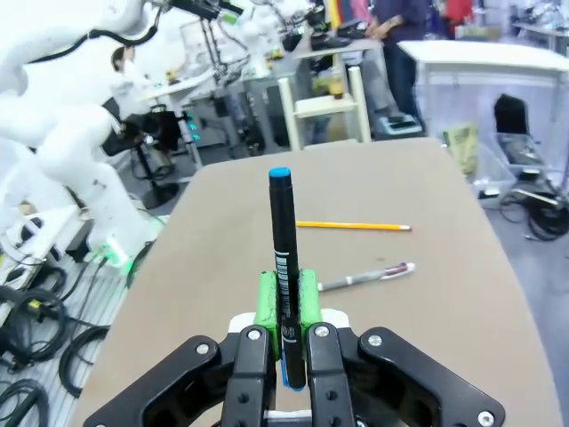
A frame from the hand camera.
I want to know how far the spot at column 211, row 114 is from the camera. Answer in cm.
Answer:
256.7 centimetres
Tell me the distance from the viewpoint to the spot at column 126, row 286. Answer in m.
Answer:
0.694 metres
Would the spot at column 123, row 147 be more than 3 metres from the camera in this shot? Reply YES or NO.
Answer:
NO
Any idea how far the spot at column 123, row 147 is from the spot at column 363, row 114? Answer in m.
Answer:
1.770 metres
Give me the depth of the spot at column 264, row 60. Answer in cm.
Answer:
233.8 centimetres
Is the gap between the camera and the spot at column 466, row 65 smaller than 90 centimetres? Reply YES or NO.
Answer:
NO
